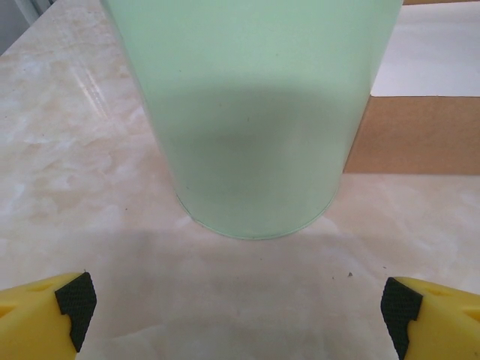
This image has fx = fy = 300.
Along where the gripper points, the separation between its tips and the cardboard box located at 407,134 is 7.7 centimeters.
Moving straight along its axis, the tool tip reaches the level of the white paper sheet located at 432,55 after 18.4 centimeters.
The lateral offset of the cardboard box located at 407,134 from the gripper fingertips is 8.7 centimeters right.
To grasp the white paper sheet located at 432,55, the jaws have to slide right.
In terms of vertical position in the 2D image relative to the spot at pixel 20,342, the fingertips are further up.
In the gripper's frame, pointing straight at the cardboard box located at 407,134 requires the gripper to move up.
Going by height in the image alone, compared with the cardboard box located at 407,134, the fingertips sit lower.
